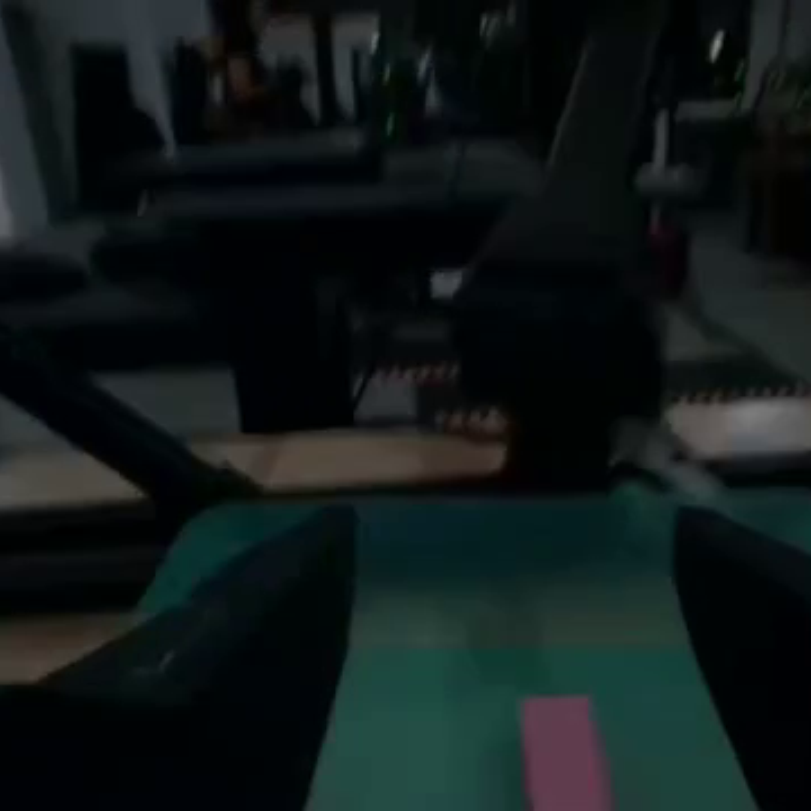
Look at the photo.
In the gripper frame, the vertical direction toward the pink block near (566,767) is down.
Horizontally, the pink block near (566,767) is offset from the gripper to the right.
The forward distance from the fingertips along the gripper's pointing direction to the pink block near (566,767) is 3.5 inches.
